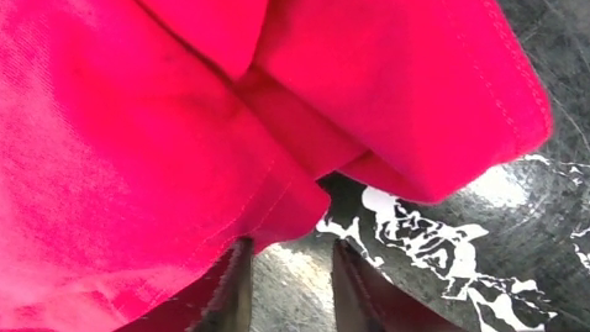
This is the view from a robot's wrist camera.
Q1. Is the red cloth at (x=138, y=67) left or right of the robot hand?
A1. left

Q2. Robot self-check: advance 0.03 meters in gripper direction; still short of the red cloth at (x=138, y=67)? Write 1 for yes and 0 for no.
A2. 0

